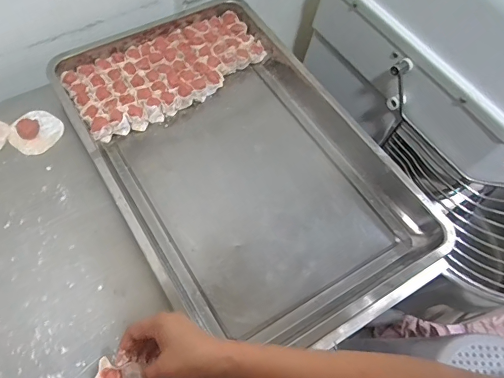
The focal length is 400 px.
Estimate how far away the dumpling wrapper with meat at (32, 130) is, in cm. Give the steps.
Edge pixels: (9, 133), (63, 132)
Actual span ≈ 9.0 cm
Span in the image = √((63 − 9)² + (133 − 132)²) = 54 px
Depth = focal length × actual span / span in the image = 400 × 9.0 / 54 = 66.7 cm
